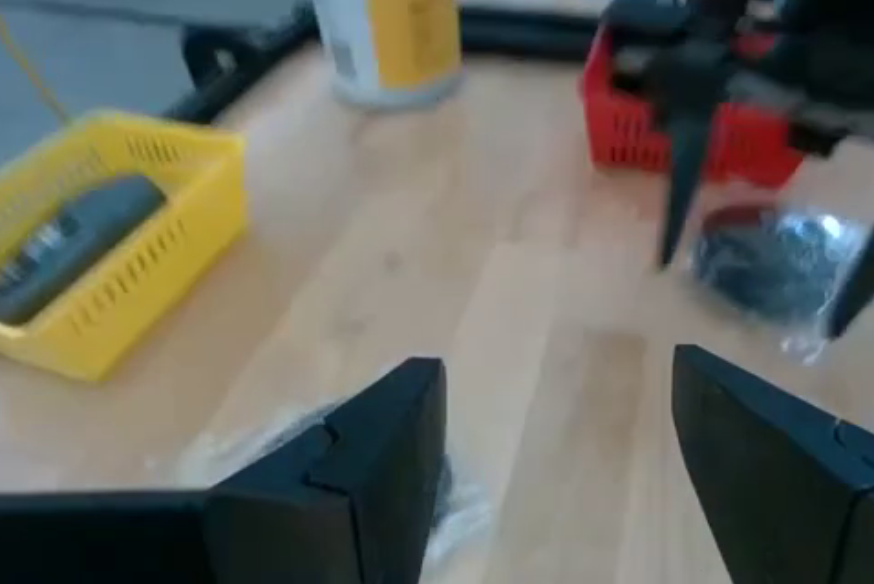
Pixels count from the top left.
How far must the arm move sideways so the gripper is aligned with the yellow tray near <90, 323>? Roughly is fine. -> 20 cm left
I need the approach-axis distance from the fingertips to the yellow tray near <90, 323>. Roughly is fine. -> 15 cm
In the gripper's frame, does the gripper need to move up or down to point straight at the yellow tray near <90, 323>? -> down
